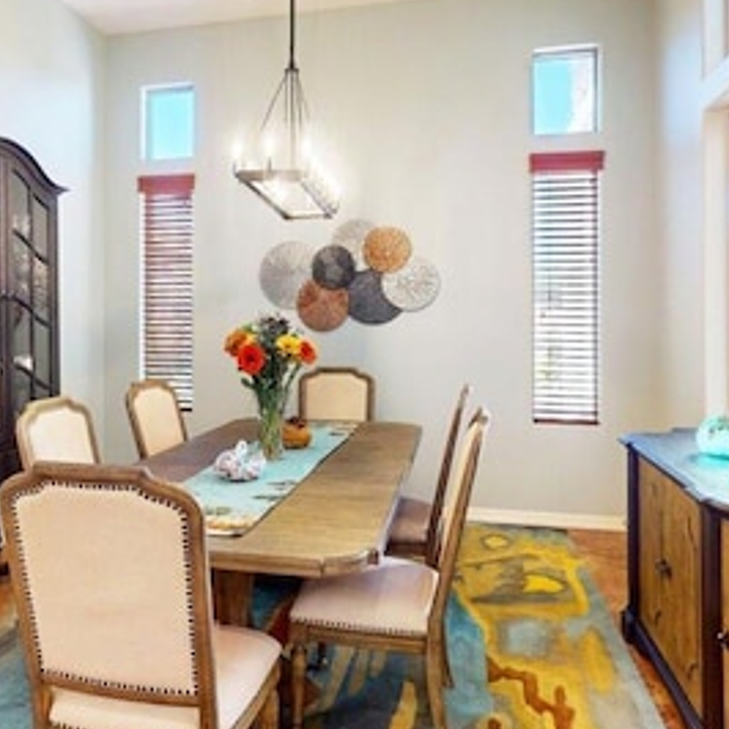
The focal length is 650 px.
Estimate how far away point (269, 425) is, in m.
2.719
